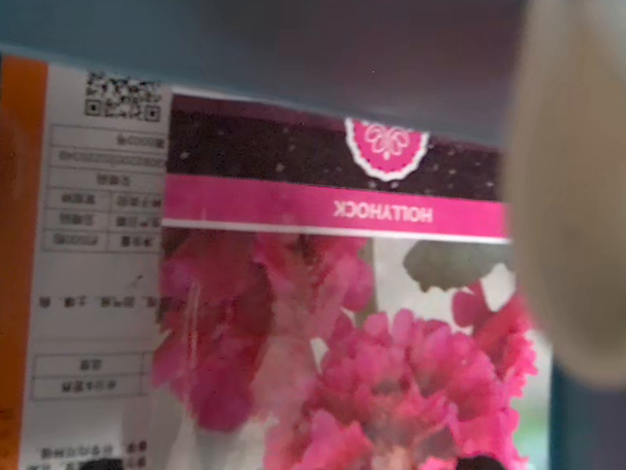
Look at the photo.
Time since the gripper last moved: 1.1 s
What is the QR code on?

On the seed packet's white label

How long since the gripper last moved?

The gripper last moved 1.1 s ago.

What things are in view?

I can see a pink flower seed packet, a blurry cream-colored object on the right, and blue-gray surfaces around them.

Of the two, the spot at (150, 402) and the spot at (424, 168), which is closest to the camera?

the spot at (150, 402)

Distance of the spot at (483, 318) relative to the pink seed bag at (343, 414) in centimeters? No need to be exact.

5 centimetres

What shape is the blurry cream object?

It is long with a rounded end.

